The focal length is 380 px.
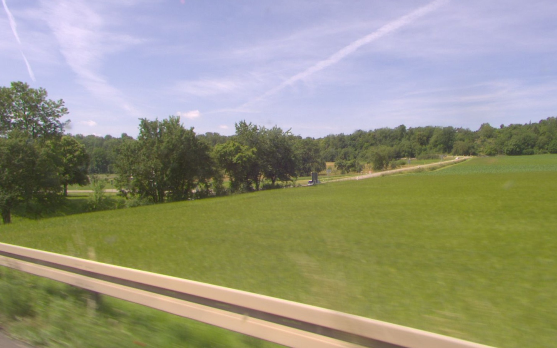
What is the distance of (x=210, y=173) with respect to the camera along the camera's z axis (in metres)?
47.1

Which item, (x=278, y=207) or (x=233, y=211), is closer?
(x=233, y=211)

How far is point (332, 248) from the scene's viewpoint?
1375 cm

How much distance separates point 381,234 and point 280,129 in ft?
141

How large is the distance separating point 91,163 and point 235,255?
256ft

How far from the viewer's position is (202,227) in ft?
69.3

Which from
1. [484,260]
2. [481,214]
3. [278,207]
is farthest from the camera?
[278,207]

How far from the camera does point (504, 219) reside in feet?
62.1

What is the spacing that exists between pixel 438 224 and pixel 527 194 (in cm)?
1932

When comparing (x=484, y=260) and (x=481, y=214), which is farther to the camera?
(x=481, y=214)

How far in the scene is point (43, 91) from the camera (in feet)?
196

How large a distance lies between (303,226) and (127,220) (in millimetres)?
13535

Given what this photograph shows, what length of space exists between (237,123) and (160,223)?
35459 mm

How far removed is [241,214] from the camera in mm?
26669

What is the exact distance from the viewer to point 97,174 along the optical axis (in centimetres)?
3809

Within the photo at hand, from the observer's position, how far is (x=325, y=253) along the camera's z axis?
12.9 m

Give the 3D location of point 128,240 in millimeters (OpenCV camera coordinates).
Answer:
(-6852, 2944, 17692)

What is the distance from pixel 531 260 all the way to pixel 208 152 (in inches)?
1579

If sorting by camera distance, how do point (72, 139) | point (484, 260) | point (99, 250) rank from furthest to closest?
1. point (72, 139)
2. point (99, 250)
3. point (484, 260)

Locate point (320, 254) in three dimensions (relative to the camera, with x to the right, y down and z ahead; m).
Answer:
(1.50, 2.72, 13.24)

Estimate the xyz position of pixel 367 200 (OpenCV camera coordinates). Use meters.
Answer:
(7.83, 2.27, 32.80)

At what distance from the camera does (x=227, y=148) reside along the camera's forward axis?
5257cm

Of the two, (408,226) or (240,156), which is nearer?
(408,226)
